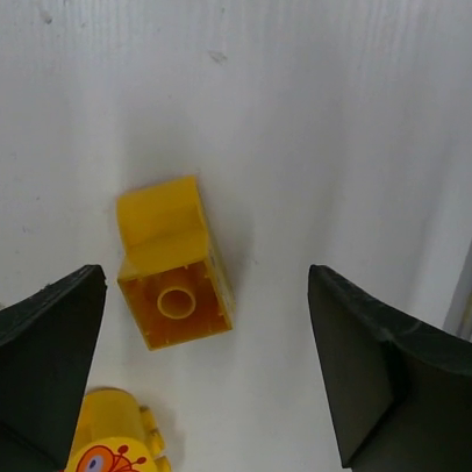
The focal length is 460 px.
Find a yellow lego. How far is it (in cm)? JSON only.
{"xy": [172, 279], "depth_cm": 15.4}
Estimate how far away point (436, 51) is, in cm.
16.3
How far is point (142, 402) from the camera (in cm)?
22.9
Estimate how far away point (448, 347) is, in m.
0.08
